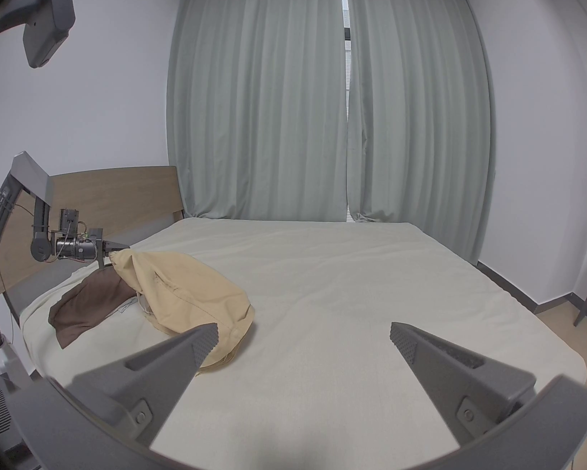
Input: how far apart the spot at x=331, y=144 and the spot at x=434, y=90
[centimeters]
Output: Around 98.1 cm
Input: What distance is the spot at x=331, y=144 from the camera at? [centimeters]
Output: Around 126.8 cm
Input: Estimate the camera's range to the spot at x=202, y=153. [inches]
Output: Around 55.5 in
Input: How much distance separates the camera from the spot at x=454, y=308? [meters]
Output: Around 0.438 m
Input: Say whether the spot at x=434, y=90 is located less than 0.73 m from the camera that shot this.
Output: No
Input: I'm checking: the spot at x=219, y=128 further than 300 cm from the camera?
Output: No
